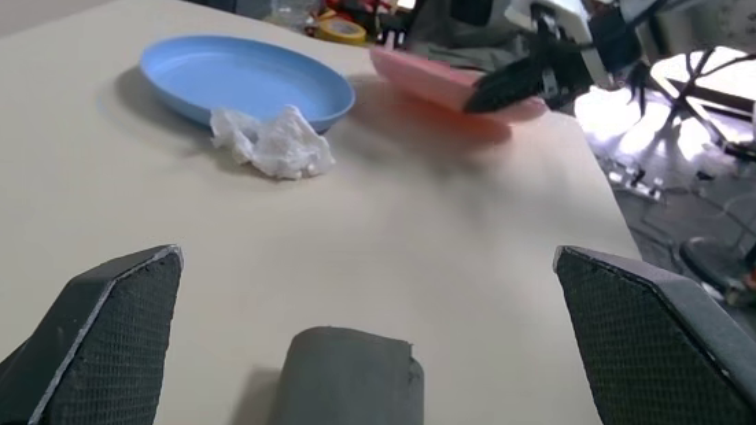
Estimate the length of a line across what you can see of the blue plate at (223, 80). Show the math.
Physical size ≈ 18.4 cm
Edge pixels: (148, 76), (352, 89)
Size in pixels = √((352 − 148)² + (89 − 76)²) = 204 px
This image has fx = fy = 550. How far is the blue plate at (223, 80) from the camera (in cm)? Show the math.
Depth = focal length × physical size / size in pixels = 550 × 18.4 / 204 = 49.6 cm
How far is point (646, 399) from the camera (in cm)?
7.4
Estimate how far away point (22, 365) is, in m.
0.063
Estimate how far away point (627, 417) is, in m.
0.078
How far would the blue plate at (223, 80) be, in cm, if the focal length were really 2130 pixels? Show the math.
Depth = focal length × physical size / size in pixels = 2130 × 18.4 / 204 = 192.1 cm
